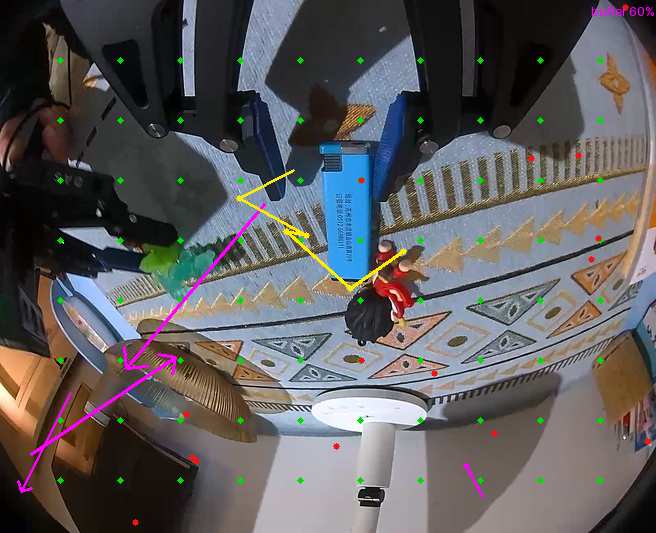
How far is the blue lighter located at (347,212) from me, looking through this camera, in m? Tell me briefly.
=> Estimated at 0.124 metres.
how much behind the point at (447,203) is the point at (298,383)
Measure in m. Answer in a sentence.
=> I'd say 0.156 metres.
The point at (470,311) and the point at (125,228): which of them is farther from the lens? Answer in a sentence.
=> The point at (470,311) lies farther out.
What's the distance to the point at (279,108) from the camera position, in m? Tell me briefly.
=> Close to 0.108 metres.
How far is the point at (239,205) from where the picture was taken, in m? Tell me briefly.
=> Somewhere near 0.146 metres.
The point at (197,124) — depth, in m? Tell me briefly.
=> 0.062 metres from the camera.
